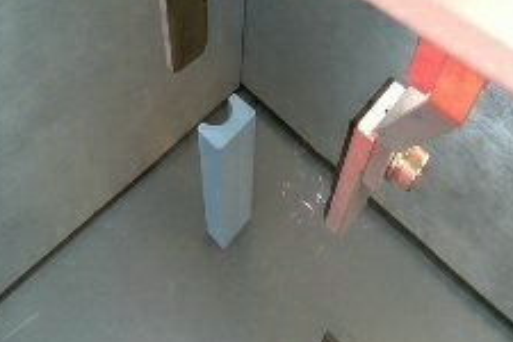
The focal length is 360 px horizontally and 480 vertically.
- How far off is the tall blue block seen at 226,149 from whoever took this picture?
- ~25.1 cm
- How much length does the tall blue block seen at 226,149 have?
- ~9.8 cm
